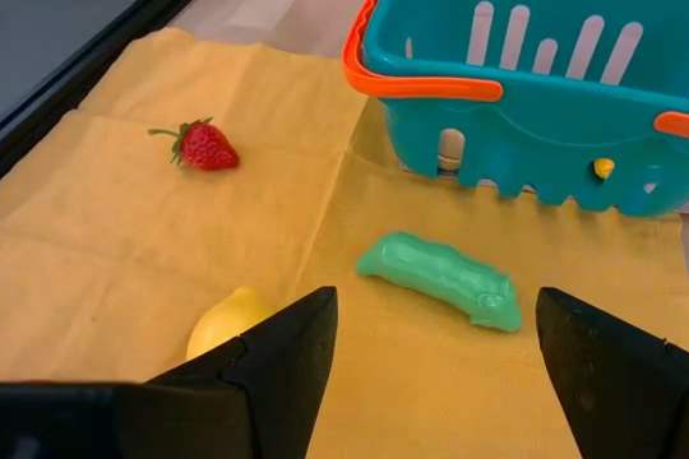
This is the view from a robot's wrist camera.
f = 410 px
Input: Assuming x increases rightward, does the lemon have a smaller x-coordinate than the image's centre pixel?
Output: yes
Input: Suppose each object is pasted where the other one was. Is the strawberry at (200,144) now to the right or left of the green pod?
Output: right
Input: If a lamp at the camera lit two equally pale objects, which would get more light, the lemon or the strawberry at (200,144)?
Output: the lemon
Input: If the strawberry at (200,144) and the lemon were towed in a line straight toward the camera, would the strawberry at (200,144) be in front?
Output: no
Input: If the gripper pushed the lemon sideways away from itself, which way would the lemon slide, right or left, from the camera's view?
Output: left
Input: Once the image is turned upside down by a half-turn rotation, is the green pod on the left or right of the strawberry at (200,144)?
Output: left
